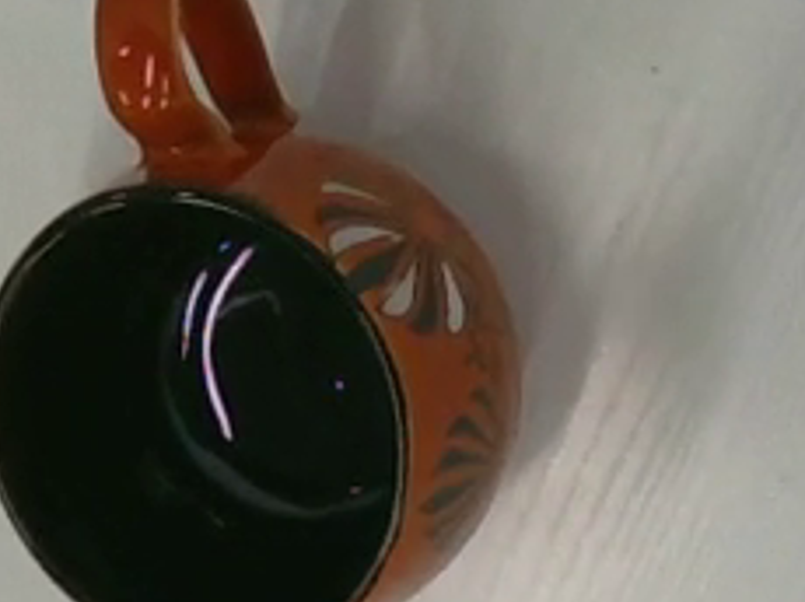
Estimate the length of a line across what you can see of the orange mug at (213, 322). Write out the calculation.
True span ≈ 7.9 cm
Endpoints: (8, 509), (387, 165)
Apparent span = √((387 − 8)² + (509 − 165)²) = 512 px
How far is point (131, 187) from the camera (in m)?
0.192
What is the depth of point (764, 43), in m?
0.211
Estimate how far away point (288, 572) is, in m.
0.227
